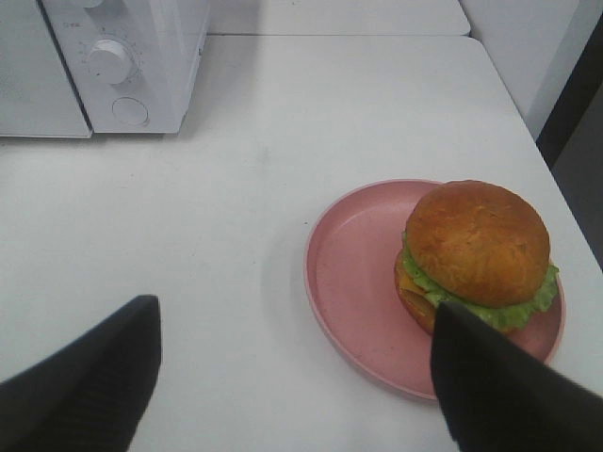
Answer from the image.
closer to the fingers: the burger at [478, 248] or the pink plate at [352, 282]
1: the pink plate 2: the burger
Answer: 2
